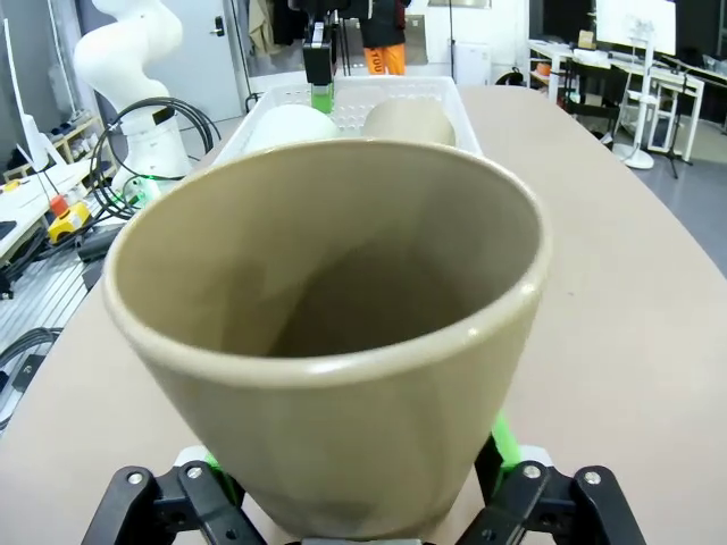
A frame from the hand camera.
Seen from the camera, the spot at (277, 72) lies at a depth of 140.0 inches.
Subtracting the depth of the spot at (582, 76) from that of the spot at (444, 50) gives 47.4 inches.
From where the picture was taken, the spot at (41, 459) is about 7.8 inches away.
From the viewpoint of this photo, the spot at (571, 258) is 12.4 inches away.
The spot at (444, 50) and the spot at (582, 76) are 63.4 inches apart.
